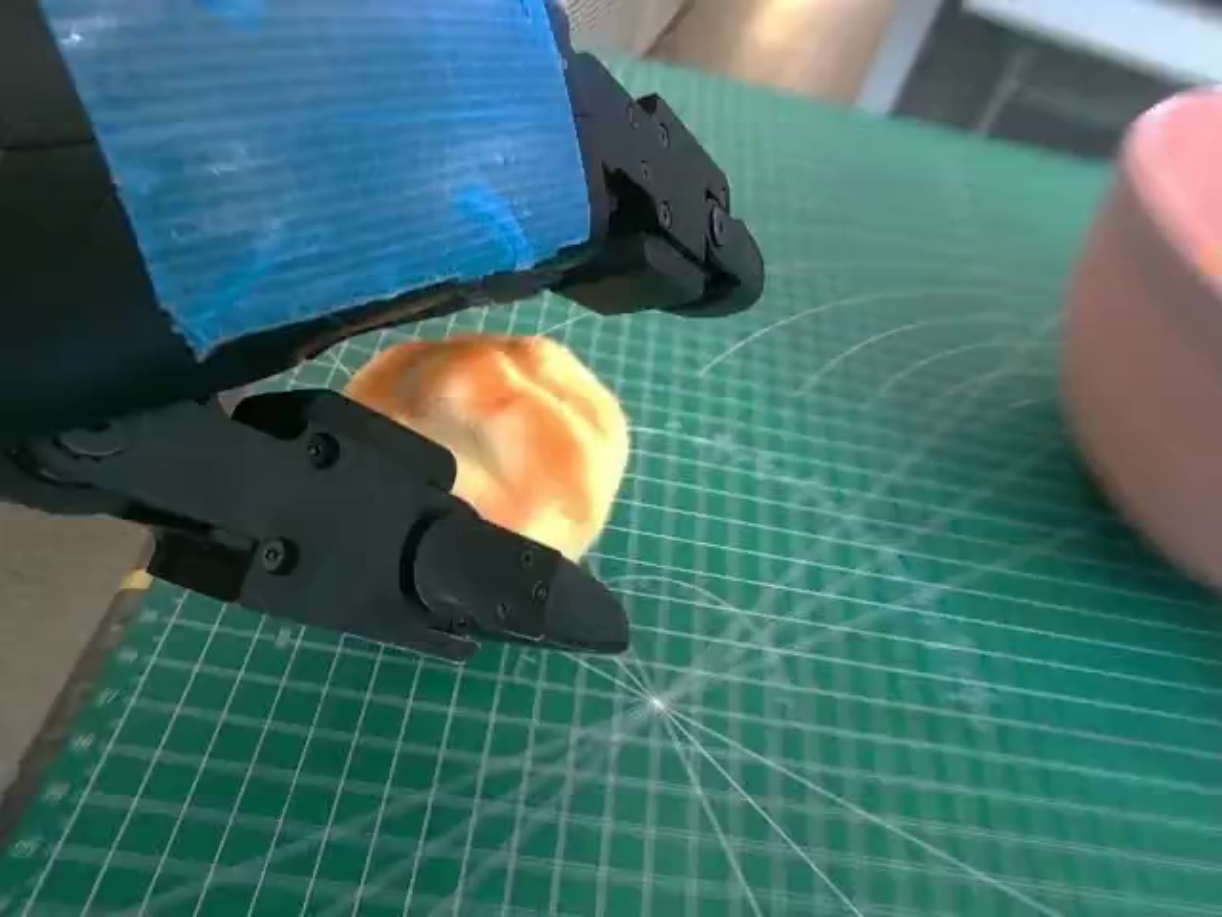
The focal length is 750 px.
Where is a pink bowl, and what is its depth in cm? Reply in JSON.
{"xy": [1142, 316], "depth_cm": 19.1}
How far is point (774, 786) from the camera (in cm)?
17.0
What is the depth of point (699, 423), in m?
0.233
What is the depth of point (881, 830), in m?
0.168
